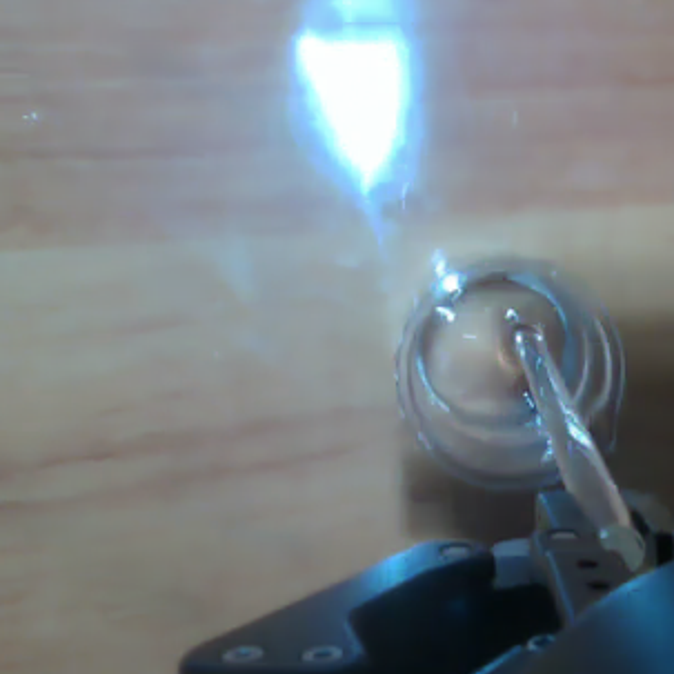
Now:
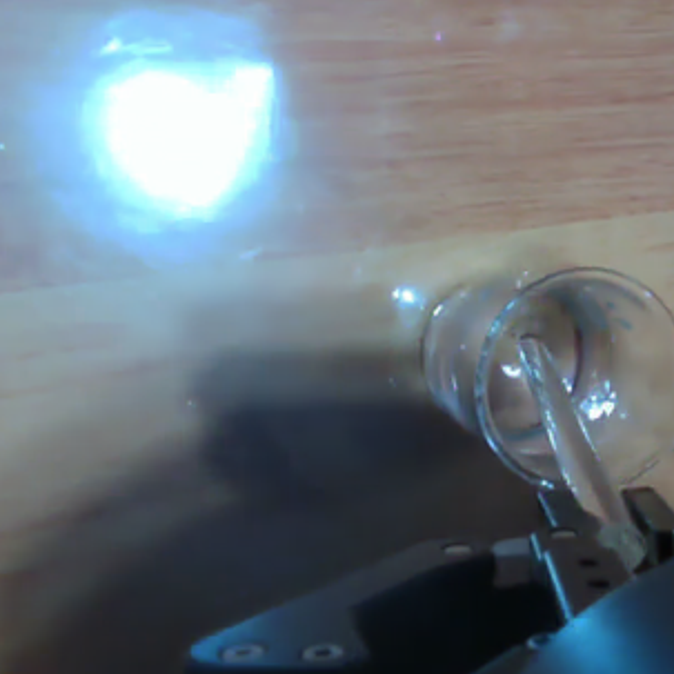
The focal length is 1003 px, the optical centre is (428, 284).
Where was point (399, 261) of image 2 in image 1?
[393, 241]
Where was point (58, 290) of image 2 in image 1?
[78, 249]
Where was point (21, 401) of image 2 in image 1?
[44, 347]
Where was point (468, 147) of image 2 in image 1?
[469, 130]
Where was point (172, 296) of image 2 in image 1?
[178, 261]
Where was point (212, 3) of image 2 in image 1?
out of view
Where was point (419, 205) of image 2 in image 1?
[416, 186]
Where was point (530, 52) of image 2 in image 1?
[539, 34]
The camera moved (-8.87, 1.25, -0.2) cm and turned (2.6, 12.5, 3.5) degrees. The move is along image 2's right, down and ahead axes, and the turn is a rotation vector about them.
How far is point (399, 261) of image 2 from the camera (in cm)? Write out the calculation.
Same point in image 1: (393, 241)
Lens distortion: small
Without the rotation = (393, 241) rotated by (-2.6, -12.5, -3.5) degrees = (168, 295)
Shift in x = 168 - 399 = -231 px
Pixels from centre = 168 - 428 = -260 px
Depth = (focal length · move right - pixels from centre · move ahead) / shift = (1003 · (-8.87) - (-260) · (-0.2)) / (-231) = (-8896.61 - 52) / (-231) = -8948.61 / (-231) = 38.7 cm
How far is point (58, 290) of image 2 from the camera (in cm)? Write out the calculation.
Same point in image 1: (78, 249)
Lens distortion: small
Without the rotation = (78, 249) rotated by (-2.6, -12.5, -3.5) degrees = (-192, 324)
Shift in x = -192 - 58 = -250 px
Pixels from centre = -192 - 428 = -620 px
Depth = (focal length · move right - pixels from centre · move ahead) / shift = (1003 · (-8.87) - (-620) · (-0.2)) / (-250) = (-8896.61 - 124) / (-250) = -9020.61 / (-250) = 36.1 cm
